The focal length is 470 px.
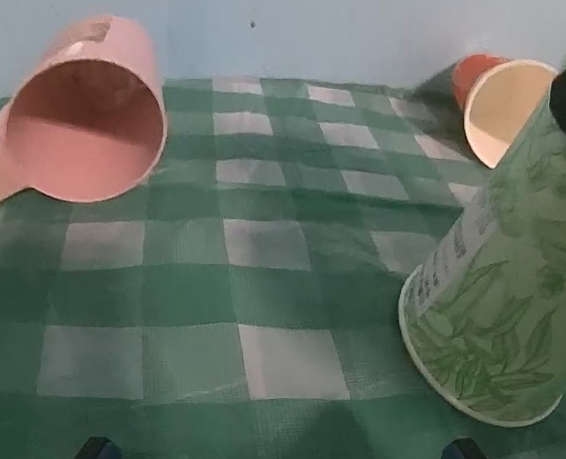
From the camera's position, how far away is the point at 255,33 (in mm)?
321

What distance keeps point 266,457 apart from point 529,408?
0.098 m

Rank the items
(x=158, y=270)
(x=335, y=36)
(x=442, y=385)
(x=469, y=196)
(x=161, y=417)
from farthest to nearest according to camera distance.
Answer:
(x=335, y=36) > (x=469, y=196) > (x=158, y=270) > (x=442, y=385) > (x=161, y=417)

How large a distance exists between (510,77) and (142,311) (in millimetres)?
282

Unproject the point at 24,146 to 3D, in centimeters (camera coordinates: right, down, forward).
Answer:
(-12.1, -4.4, 19.7)

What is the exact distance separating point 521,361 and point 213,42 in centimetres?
28.5

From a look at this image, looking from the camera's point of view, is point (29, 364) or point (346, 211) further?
point (346, 211)

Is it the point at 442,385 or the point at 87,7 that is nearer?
the point at 442,385

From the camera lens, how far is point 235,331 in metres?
0.163

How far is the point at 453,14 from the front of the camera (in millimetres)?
338

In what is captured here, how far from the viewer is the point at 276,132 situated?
0.284 meters

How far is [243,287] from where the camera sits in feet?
0.592

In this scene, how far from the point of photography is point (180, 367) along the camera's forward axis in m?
0.148

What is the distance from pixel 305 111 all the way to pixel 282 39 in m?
0.064

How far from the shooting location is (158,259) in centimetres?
18.5

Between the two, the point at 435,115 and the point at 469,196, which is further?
the point at 435,115

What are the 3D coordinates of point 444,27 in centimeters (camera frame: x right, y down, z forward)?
(13.0, -17.1, 34.5)

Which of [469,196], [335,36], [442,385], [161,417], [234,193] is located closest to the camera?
[161,417]

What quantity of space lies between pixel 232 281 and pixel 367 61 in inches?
9.78

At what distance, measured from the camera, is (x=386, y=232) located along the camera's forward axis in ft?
0.740

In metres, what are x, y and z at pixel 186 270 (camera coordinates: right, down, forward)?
(-0.038, 0.016, 0.182)

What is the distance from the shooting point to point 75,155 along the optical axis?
224 mm

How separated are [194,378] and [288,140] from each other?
170 mm
